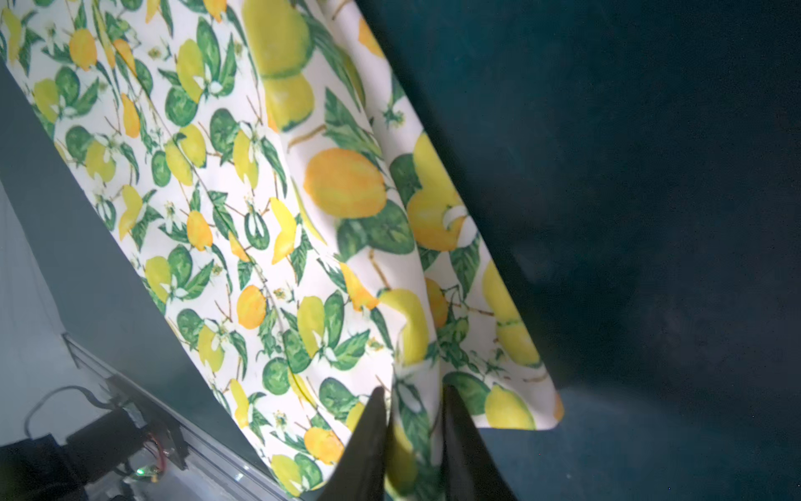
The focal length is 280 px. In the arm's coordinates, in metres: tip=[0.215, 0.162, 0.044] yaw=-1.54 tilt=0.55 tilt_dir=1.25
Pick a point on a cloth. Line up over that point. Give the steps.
Cloth: at (229, 119)
Going straight down, the gripper lands at: (445, 344)
Gap right in the picture ~ -0.105 m
Gap up in the picture ~ 0.090 m
Picture right, in the arm's axes = (cos(yaw), sin(yaw)) = (cos(-1.54), sin(-1.54)) = (0.031, -1.000)
Picture up, in the arm's axes = (-sin(yaw), cos(yaw)) = (1.000, 0.031)
Move = gap right * picture right + gap up * picture up = -0.105 * (0.031, -1.000) + 0.090 * (1.000, 0.031) = (0.087, 0.108) m
New position = tip + move = (0.215, 0.162) + (0.087, 0.108) = (0.302, 0.270) m
Distance to move = sqrt(0.087**2 + 0.108**2) = 0.139 m
Lined up before moving (within 0.02 m)? 0.139 >= 0.02, so no
